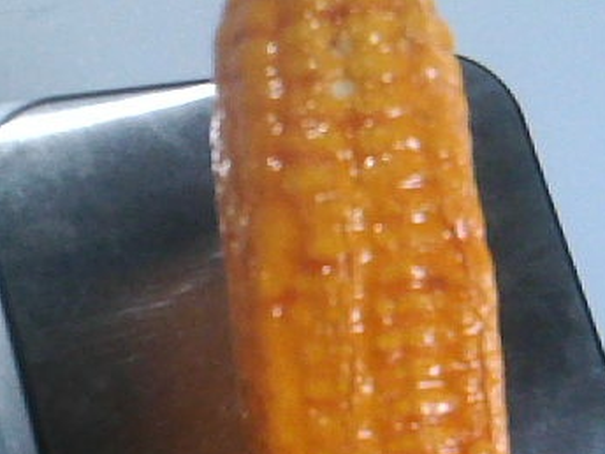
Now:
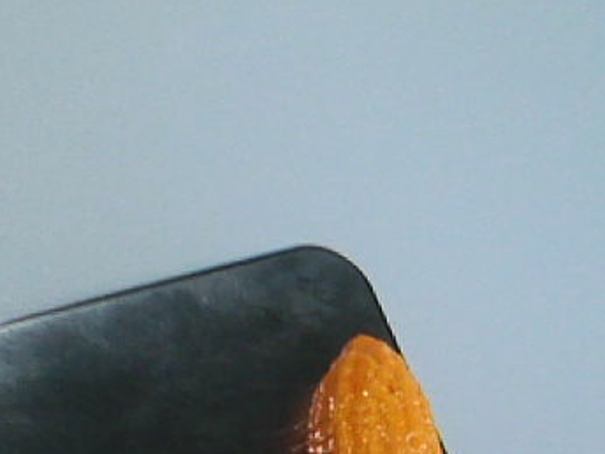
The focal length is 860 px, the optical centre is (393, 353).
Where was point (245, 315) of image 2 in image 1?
hidden
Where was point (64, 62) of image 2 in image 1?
out of view
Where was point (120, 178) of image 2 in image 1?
out of view
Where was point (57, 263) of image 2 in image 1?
[119, 45]
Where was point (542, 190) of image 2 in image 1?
out of view
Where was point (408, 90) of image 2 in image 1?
out of view
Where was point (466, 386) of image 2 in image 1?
out of view
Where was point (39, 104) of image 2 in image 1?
out of view
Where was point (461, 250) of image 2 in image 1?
out of view
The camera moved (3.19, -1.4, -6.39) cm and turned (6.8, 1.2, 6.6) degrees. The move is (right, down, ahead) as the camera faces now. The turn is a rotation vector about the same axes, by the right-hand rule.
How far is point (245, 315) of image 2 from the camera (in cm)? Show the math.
In image 1: hidden, so can't triangulate
Depth ≈ 28.1 cm
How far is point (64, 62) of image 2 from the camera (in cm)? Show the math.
In image 1: out of view, so can't triangulate
Depth ≈ 33.9 cm
